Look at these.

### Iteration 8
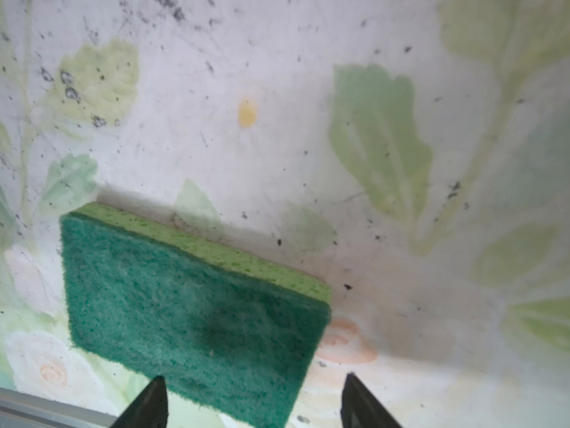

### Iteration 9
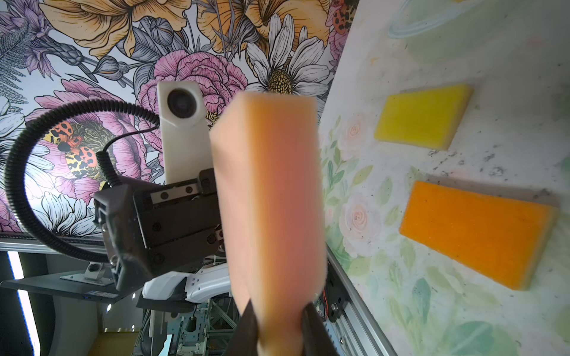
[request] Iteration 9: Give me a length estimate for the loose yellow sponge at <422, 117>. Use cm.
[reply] A ruler laid along the loose yellow sponge at <422, 117> would read about 10.7 cm.
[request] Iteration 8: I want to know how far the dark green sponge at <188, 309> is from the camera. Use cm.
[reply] In camera coordinates, the dark green sponge at <188, 309> has a depth of 10.5 cm.
